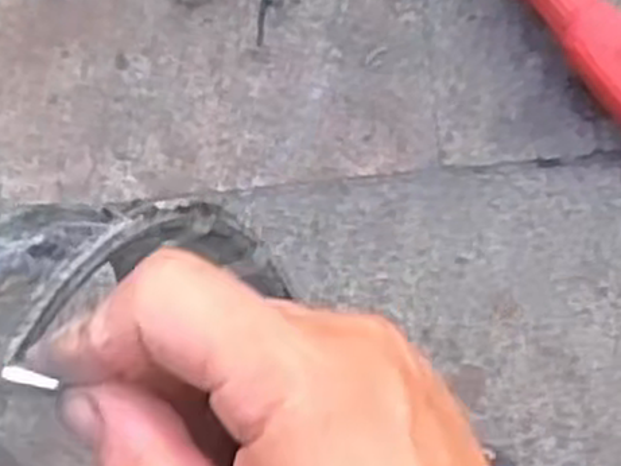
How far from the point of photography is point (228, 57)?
466 mm

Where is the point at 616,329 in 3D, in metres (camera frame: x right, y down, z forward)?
(0.135, 0.043, 0.446)

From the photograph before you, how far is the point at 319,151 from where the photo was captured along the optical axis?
461 mm

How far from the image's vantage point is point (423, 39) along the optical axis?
17.92 inches

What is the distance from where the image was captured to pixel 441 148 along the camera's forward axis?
1.489ft

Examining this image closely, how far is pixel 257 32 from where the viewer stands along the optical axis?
46.4 cm

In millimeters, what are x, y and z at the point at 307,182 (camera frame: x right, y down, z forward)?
(-1, -23, 462)

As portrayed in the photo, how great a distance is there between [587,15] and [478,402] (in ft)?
0.572

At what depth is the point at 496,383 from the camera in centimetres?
45.1

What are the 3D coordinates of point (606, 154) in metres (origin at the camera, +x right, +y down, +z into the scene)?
(0.132, -0.035, 0.447)

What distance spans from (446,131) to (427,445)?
0.845ft

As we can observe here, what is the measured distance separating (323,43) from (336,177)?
0.198 ft

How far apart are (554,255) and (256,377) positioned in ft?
0.885

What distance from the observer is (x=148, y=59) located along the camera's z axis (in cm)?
47.0

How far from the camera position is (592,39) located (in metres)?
0.421

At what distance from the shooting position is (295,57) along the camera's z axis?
0.462 meters

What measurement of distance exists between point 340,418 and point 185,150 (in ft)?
0.920
